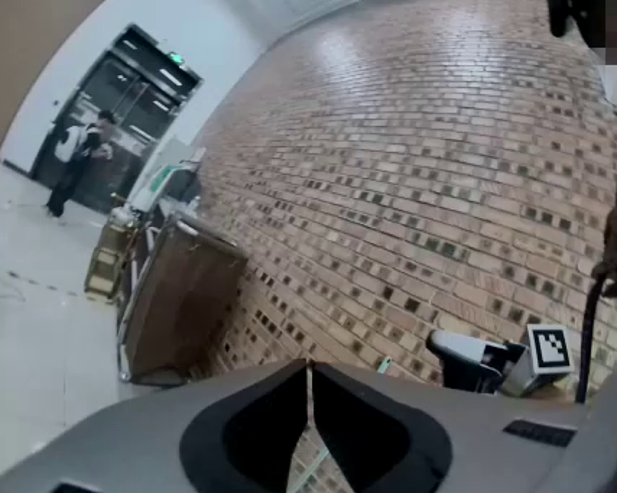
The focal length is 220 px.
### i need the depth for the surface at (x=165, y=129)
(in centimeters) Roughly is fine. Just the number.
351

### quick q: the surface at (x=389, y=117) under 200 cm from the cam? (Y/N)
Y

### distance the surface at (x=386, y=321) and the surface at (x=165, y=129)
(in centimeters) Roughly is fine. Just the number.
482

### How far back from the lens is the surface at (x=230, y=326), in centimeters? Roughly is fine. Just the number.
123

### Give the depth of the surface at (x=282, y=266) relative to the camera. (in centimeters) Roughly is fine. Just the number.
115

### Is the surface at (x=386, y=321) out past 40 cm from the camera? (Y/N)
Y

